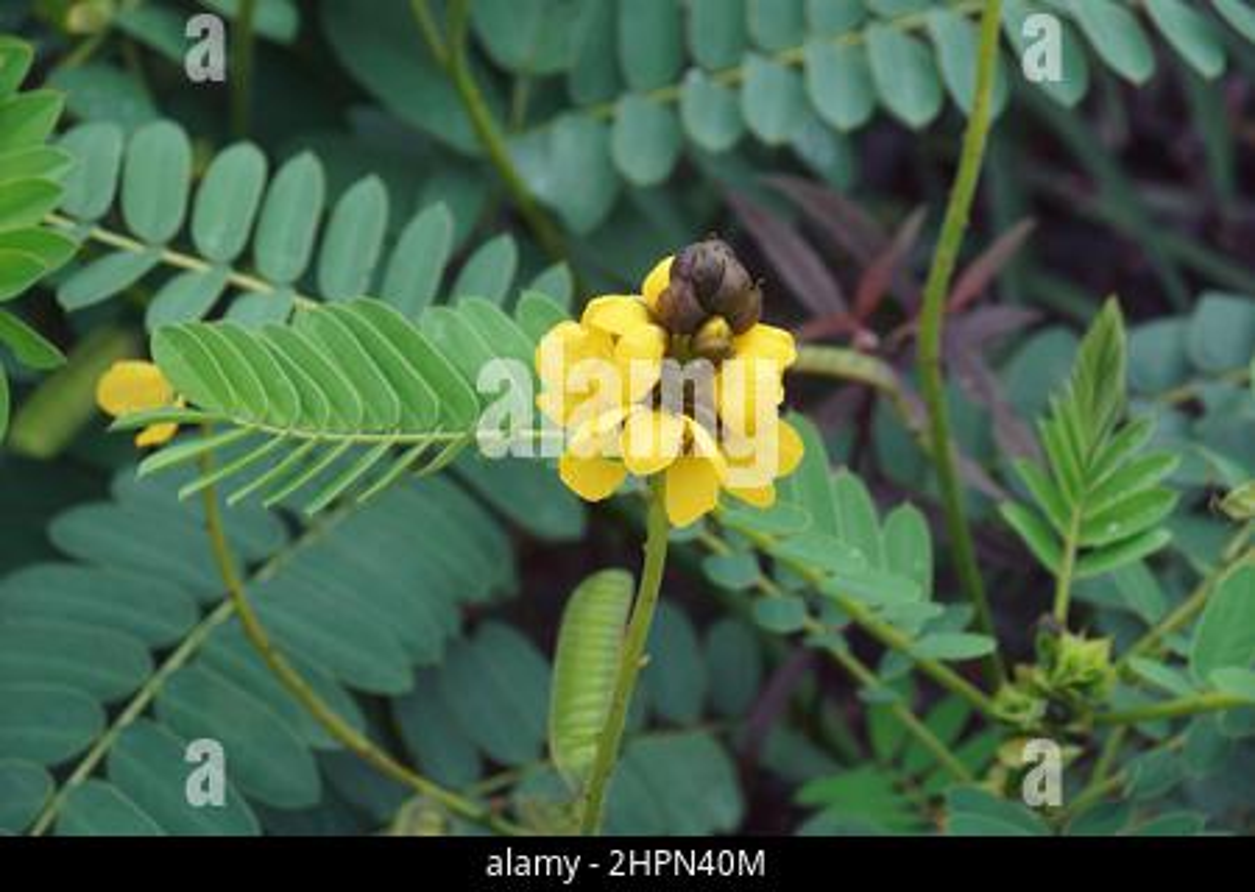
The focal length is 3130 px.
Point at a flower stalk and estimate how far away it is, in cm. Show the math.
Position in the image: (628, 662)
Opposite edges: (589, 834), (665, 478)
Span in the image = sqrt((665 - 589)**2 + (834 - 478)**2) = 364 px
Real span ~ 8.3 cm
Distance = focal length * real span / span in the image = 3130 * 8.3 / 364 = 71.4 cm
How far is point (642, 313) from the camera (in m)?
0.68
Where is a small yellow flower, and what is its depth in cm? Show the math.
Position in the image: (673, 388)
Opposite edges: (559, 324), (799, 461)
Span in the image = sqrt((799 - 559)**2 + (461 - 324)**2) = 276 px
Real span ~ 5.9 cm
Distance = focal length * real span / span in the image = 3130 * 5.9 / 276 = 66.9 cm
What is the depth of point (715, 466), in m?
0.66
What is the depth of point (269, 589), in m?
0.91
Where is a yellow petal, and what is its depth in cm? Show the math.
Position in the image: (640, 360)
Opposite edges: (631, 400), (648, 324)
Span in the image = sqrt((648 - 631)**2 + (400 - 324)**2) = 78 px
Real span ~ 1.6 cm
Distance = focal length * real span / span in the image = 3130 * 1.6 / 78 = 64.2 cm
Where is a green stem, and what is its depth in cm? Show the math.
Position in the image: (310, 692)
Opposite edges: (204, 489), (506, 834)
Span in the image = sqrt((506 - 204)**2 + (834 - 489)**2) = 459 px
Real span ~ 12.2 cm
Distance = focal length * real span / span in the image = 3130 * 12.2 / 459 = 83.2 cm
